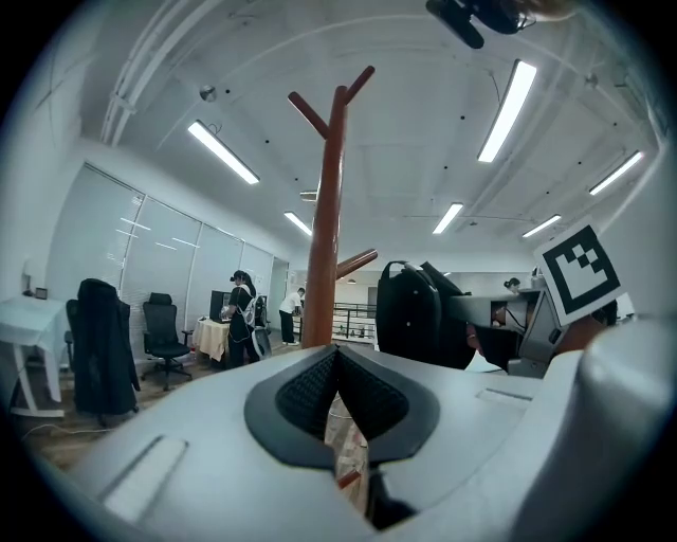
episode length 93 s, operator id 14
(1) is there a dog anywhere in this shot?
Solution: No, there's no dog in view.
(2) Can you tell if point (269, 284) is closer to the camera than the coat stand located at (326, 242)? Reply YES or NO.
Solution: NO
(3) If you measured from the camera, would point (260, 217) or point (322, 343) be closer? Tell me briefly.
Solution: That's point (322, 343).
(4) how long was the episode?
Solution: 93 s
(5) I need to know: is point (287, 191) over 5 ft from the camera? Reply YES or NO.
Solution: YES
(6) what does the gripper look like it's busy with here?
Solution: It seems to be working at a brown rack with pegs, maybe to hang or take down a bag.
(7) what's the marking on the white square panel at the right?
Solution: It's a black-and-white blocky fiducial-style marker with a thick black border.
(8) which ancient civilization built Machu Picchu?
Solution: The Inca
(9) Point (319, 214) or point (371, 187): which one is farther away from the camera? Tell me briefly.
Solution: Point (371, 187), I'd say.
